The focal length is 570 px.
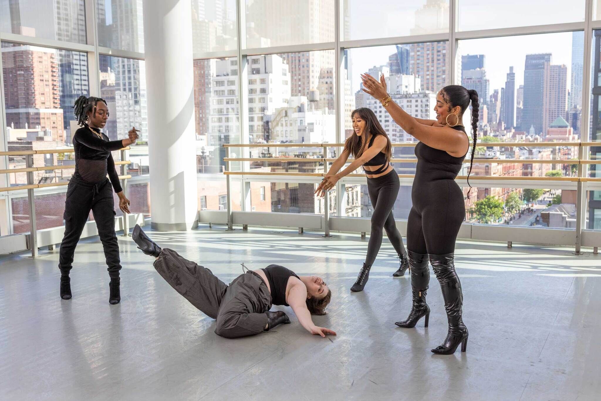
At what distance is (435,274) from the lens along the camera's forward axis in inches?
122

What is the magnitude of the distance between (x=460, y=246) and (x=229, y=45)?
13.7 ft

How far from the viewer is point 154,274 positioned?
507 centimetres

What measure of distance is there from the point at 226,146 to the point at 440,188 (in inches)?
196

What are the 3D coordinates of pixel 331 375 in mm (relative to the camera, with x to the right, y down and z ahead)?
(158, 883, 2887)

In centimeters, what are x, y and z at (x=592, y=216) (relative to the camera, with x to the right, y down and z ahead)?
(317, 18, 618)

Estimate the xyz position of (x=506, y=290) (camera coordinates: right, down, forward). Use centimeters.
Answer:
(159, 70, 441)

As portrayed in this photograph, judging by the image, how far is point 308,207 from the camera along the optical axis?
7.60 metres

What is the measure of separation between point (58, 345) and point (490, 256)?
13.4ft

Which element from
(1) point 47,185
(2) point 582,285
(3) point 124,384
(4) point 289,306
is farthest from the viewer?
(1) point 47,185

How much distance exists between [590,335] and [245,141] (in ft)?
18.1

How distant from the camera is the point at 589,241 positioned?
584 cm

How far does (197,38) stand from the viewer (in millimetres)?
8039

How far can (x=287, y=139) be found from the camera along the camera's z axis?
775 centimetres

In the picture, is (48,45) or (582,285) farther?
(48,45)

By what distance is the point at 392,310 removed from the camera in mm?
3961

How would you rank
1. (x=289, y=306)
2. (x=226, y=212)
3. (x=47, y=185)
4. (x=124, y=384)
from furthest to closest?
(x=226, y=212) > (x=47, y=185) > (x=289, y=306) > (x=124, y=384)

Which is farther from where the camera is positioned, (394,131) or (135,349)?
(394,131)

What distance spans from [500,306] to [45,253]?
4698 millimetres

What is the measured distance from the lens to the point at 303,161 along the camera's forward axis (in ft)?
24.3

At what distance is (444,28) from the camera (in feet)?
21.9

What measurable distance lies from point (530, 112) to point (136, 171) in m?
5.15

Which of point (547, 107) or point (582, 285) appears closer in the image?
point (582, 285)
